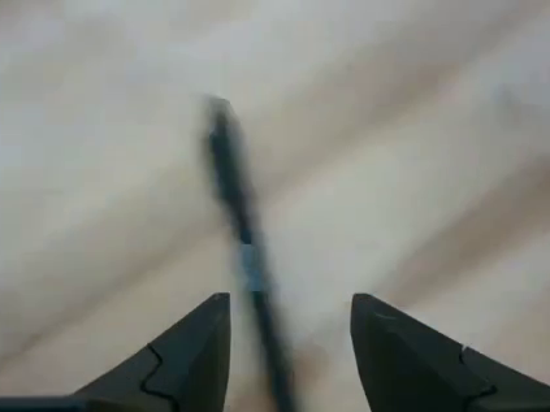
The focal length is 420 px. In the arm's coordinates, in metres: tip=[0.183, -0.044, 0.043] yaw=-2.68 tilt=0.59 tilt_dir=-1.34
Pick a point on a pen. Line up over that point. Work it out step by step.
Pen: at (248, 260)
Going straight down, the gripper lands at: (261, 318)
Gap right in the picture ≈ -0.005 m
Gap up in the picture ≈ 0.021 m
Picture right, in the arm's axes = (cos(yaw), sin(yaw)) = (cos(-2.68), sin(-2.68)) = (-0.895, -0.445)
Picture up, in the arm's axes = (-sin(yaw), cos(yaw)) = (0.445, -0.895)
Move = gap right · picture right + gap up · picture up = -0.005 · (-0.895, -0.445) + 0.021 · (0.445, -0.895) = (0.014, -0.017) m
New position = tip + move = (0.183, -0.044) + (0.014, -0.017) = (0.197, -0.061) m
Length of the move = √(0.014² + (-0.017)²) = 0.022 m
Already lined up (within 0.02 m)? 0.022 ≥ 0.02, so no
